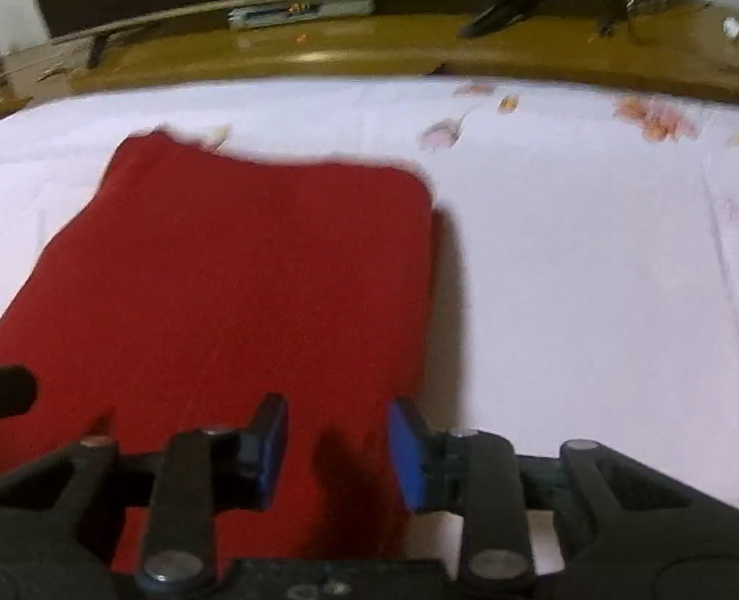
Let me know whether the red cloth at (242, 310) is farther from the camera than 10 centimeters. (Y/N) -> Y
Estimate the true distance between the red cloth at (242, 310) and the point at (667, 84). Roughly is fine. -> 62 centimeters
Is the point at (22, 18) less than 80 centimeters from the camera? (Y/N) -> N
Estimate the distance that separates the point at (246, 66) and the point at (683, 469). Roughly is fine. -> 84 centimeters
How far would I have to move to get from the point at (22, 18) to the point at (368, 346) in a straight line? Roughly is fine. -> 176 centimeters
